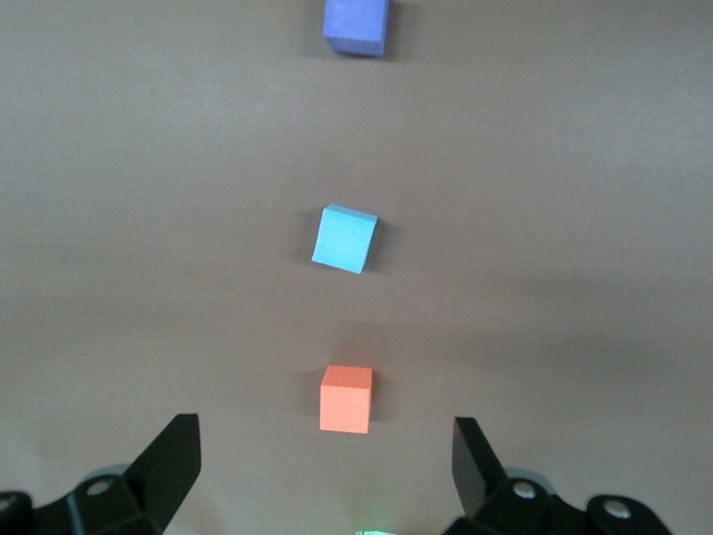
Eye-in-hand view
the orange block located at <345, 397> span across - 6 cm
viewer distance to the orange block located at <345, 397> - 54 cm
